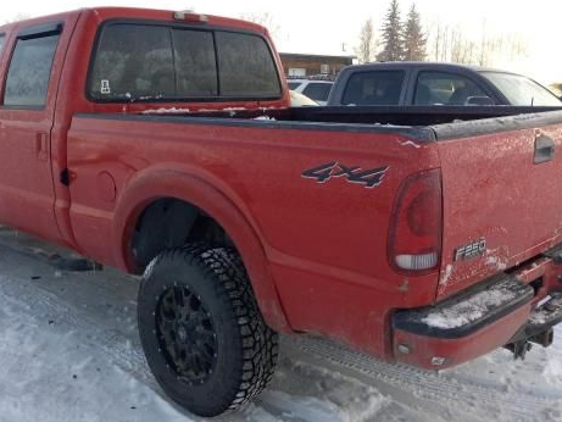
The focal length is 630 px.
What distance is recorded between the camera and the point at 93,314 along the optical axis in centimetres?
438

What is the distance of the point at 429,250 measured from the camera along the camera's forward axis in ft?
7.49

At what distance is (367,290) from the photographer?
2.39 meters

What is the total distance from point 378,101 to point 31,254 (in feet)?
14.5

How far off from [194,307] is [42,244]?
332 cm

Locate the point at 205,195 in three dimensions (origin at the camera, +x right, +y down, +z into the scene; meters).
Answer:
(-0.35, -0.07, 2.86)

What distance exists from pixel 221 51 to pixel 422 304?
2.72m

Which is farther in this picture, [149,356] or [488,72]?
[488,72]

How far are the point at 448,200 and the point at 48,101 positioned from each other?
103 inches

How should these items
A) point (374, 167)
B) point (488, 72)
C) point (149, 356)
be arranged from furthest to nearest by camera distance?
point (488, 72)
point (149, 356)
point (374, 167)

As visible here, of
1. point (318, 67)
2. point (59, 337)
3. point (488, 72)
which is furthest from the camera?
point (318, 67)

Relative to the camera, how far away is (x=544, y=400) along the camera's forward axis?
338 centimetres

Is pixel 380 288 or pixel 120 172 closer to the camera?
pixel 380 288

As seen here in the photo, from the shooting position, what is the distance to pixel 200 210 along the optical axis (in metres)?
3.15

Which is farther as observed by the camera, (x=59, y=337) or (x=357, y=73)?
(x=357, y=73)

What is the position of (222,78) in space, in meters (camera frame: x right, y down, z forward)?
(-0.42, -0.94, 4.44)

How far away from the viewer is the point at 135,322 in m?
4.29

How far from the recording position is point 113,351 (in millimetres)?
3790

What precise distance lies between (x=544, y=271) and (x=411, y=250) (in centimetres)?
108

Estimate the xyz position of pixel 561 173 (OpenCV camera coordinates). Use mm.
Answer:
(1323, -176, 3062)

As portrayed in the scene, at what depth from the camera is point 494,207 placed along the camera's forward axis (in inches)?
100

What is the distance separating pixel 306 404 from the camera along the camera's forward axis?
327 cm

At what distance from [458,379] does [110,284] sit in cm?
278
